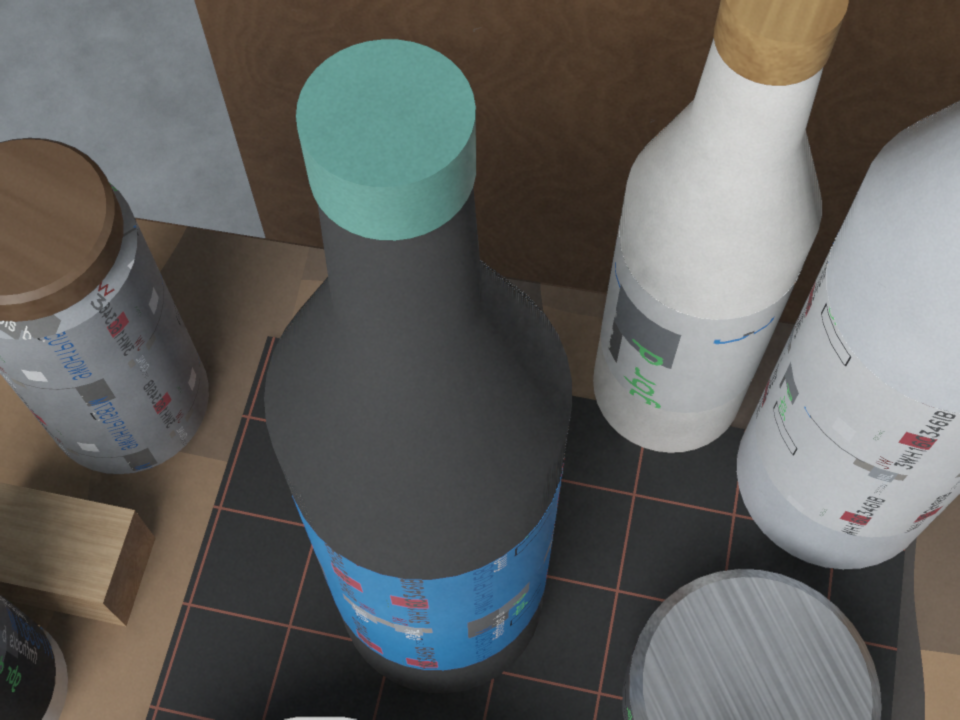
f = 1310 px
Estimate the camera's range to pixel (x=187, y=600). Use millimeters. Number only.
491

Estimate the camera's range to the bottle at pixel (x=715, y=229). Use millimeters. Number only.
377

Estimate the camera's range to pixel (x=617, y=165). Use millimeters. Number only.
1022

